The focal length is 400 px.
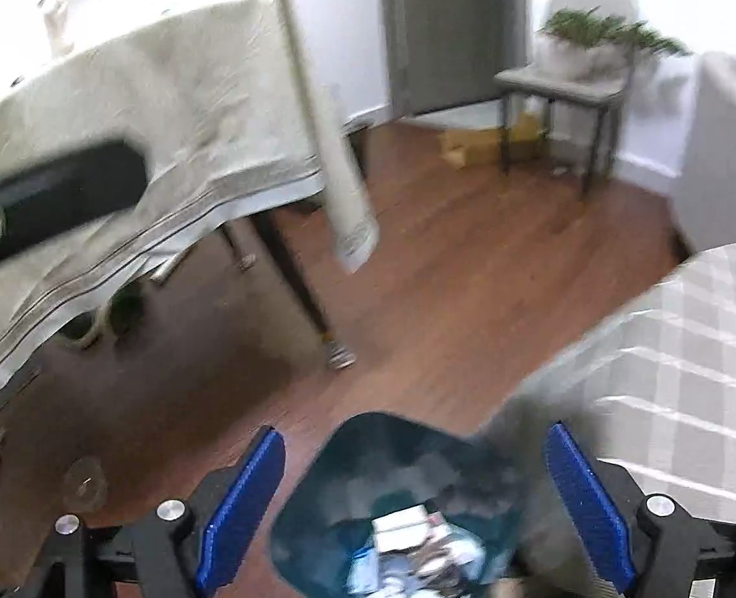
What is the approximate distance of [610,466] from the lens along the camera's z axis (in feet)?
0.256

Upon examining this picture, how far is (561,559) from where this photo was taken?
6.46 inches

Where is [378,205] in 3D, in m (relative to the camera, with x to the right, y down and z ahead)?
(0.033, -0.329, 1.387)

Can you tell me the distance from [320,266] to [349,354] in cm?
37.9

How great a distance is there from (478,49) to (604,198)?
5.013ft

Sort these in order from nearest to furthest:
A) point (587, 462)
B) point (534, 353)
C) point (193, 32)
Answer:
point (587, 462) < point (193, 32) < point (534, 353)

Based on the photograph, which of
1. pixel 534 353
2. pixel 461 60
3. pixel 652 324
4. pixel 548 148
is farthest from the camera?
pixel 461 60

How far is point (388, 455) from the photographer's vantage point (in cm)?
49.3

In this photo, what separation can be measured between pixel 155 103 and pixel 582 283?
1.008 metres

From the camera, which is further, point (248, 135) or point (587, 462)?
point (248, 135)

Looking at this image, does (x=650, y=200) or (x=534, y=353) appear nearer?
(x=534, y=353)

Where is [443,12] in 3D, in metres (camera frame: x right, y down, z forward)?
(0.390, -1.721, 1.908)

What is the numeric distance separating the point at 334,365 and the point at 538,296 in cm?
52.5

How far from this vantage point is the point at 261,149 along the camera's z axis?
460 millimetres

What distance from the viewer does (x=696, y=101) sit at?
70.8 centimetres

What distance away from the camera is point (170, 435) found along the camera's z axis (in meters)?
0.780

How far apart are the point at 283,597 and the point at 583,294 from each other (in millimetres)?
948

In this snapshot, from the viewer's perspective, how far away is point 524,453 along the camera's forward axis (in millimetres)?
302

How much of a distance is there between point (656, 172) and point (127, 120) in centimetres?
168.9

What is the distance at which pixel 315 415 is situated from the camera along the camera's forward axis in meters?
0.779

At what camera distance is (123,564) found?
5.7 cm

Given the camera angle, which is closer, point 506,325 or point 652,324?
point 652,324

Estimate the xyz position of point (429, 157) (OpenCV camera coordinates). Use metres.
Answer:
(0.257, -0.620, 1.666)
